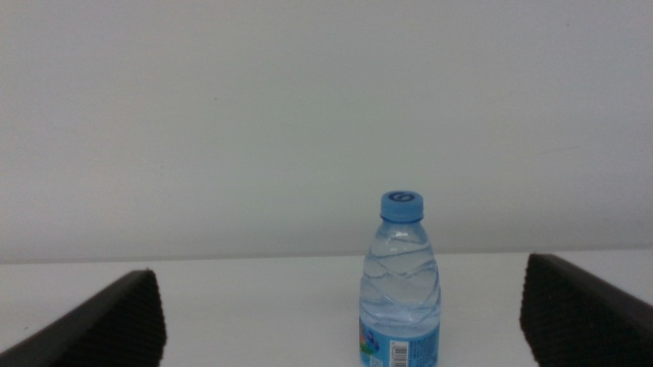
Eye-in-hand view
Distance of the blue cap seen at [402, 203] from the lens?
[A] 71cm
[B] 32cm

[B] 32cm

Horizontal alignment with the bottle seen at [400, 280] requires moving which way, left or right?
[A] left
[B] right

[B] right

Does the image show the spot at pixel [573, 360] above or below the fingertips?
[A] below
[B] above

[A] below

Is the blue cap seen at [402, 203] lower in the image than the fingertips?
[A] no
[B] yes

[A] no

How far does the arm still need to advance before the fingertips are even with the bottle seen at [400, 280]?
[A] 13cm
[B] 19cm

[B] 19cm

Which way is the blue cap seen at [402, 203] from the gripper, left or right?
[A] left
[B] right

[B] right

